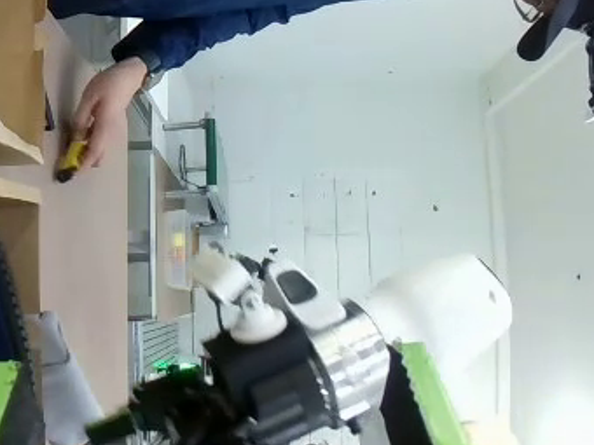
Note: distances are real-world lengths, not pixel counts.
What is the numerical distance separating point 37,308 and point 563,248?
2966 mm

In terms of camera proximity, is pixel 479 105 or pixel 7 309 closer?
pixel 7 309

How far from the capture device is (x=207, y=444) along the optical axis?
40.3 cm

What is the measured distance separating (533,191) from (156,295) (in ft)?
7.423

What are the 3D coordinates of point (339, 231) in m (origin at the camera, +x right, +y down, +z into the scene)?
(0.260, 0.053, 3.806)

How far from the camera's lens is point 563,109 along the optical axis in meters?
3.005

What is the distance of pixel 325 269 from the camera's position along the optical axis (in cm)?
376.0

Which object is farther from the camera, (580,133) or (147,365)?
(580,133)

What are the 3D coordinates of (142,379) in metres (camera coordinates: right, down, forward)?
(-0.487, 0.511, 1.954)

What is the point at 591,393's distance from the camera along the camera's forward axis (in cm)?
265.5

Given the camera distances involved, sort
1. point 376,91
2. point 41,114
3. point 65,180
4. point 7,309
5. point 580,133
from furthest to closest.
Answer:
1. point 376,91
2. point 580,133
3. point 65,180
4. point 41,114
5. point 7,309

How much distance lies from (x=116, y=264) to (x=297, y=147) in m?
2.856

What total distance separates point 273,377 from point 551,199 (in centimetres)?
303.6

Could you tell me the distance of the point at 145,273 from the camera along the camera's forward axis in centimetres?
193.8

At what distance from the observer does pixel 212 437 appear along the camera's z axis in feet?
1.335

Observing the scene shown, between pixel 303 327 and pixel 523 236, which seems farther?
pixel 523 236

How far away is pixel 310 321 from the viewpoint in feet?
1.474

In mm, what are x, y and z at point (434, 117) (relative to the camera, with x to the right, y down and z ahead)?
(890, -660, 3973)

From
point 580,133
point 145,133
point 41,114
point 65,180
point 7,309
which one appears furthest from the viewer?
point 580,133

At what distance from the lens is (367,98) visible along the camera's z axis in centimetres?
396.3

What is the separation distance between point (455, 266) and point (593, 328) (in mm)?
2562

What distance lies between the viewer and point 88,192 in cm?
92.7

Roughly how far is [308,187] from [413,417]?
3.723 meters
